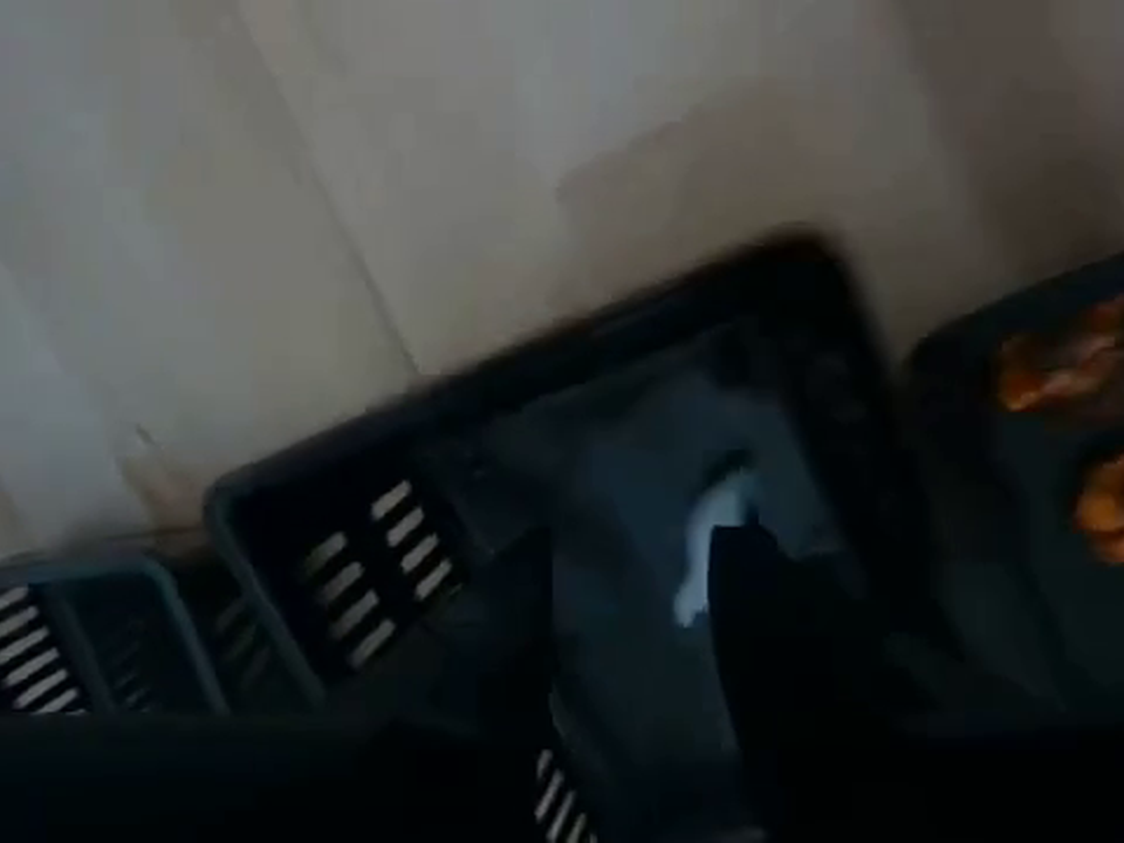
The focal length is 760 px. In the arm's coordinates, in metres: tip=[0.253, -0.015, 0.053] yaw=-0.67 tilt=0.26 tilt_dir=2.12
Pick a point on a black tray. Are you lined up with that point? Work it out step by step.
Black tray: pixel (497, 474)
Where the gripper would land: (674, 445)
Error right in the picture ≈ -0.040 m
Error up in the picture ≈ -0.010 m
Picture right, in the arm's axes = (cos(yaw), sin(yaw)) = (cos(-0.67), sin(-0.67)) = (0.784, -0.621)
Picture up, in the arm's axes = (-sin(yaw), cos(yaw)) = (0.621, 0.784)
Move = error right × picture right + error up × picture up = -0.040 × (0.784, -0.621) + (-0.010) × (0.621, 0.784) = (-0.038, 0.017) m
New position = tip + move = (0.253, -0.015) + (-0.038, 0.017) = (0.215, 0.002) m
Distance to move = √((-0.038)² + 0.017²) = 0.042 m
Lined up (within 0.02 m)? 0.042 ≥ 0.02, so no
